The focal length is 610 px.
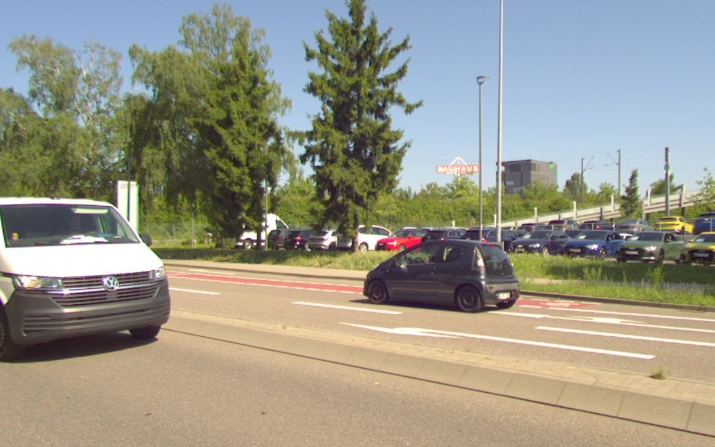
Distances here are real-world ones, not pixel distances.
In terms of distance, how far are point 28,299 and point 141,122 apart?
3435 centimetres

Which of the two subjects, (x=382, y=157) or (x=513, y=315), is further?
(x=382, y=157)

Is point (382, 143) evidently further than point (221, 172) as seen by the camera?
No

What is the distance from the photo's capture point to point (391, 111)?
2982 cm

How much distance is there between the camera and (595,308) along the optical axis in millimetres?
13419

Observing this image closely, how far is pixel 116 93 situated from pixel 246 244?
24206 mm

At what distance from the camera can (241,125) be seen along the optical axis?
34.5m

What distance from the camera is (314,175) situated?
30799mm

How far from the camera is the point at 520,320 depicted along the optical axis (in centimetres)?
1091

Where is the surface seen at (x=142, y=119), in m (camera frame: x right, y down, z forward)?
(-13.48, -6.42, 40.12)

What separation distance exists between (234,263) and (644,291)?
75.4 ft

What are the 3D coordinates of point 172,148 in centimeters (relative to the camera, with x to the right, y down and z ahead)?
(-1186, -471, 4075)

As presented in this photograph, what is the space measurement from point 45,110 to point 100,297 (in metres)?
52.2

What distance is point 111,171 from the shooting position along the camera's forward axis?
55932 millimetres

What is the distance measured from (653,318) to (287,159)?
33.1m

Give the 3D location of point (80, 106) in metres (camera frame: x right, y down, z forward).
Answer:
(-25.40, -10.47, 59.04)

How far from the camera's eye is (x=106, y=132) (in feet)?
179

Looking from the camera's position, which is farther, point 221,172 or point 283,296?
point 221,172

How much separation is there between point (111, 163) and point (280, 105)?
17181mm

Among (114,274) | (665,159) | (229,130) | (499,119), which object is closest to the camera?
(114,274)

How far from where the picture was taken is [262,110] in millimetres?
35960

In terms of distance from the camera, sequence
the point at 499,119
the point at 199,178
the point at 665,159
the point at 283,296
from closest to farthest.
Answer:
the point at 283,296
the point at 499,119
the point at 199,178
the point at 665,159

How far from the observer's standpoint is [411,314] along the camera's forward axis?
38.9ft
